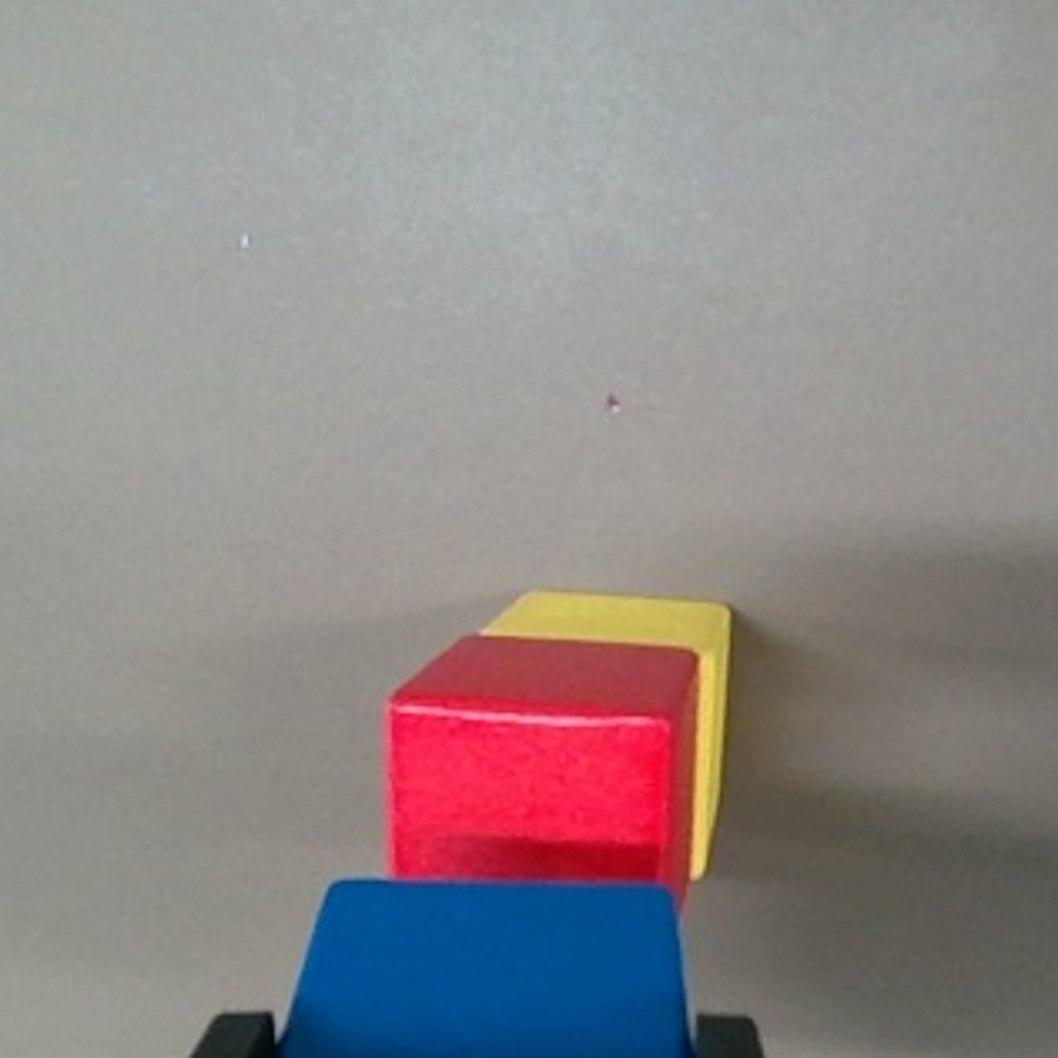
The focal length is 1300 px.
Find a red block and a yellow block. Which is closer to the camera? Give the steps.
Red block: pixel (544, 754), depth ≈ 21.5 cm
Yellow block: pixel (550, 614), depth ≈ 29.0 cm
Comparison: 21.5 < 29.0
Closer: red block
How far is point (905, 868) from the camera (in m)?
0.311
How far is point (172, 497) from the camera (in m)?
0.323
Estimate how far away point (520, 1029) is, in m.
0.144
